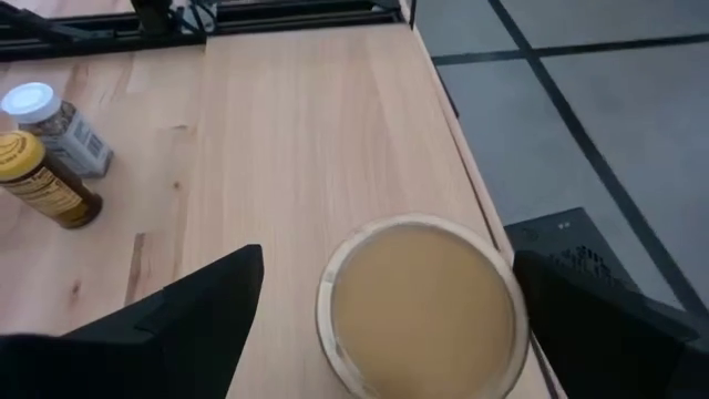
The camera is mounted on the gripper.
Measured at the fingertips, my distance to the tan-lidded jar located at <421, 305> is 15 mm.
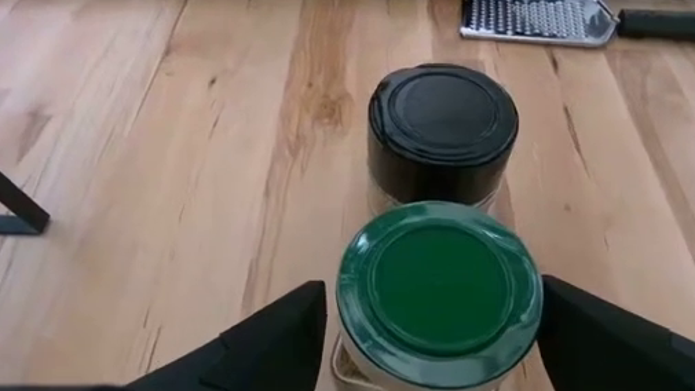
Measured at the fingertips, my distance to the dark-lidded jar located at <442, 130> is 48 mm.
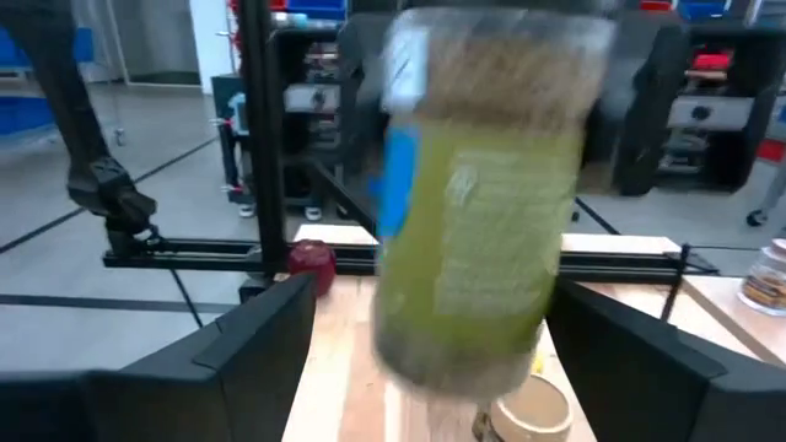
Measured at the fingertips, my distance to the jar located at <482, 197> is 39 mm.
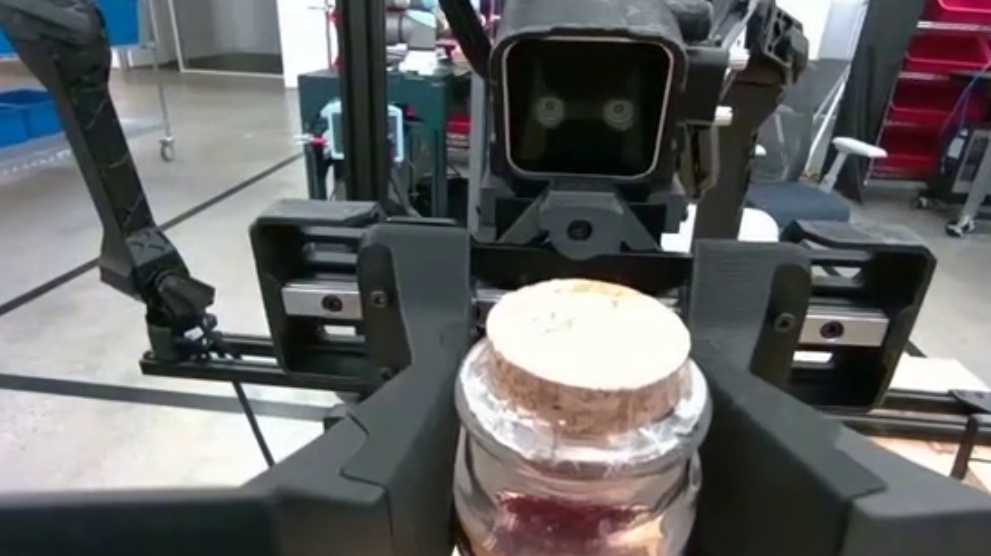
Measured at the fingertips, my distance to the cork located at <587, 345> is 25 mm.
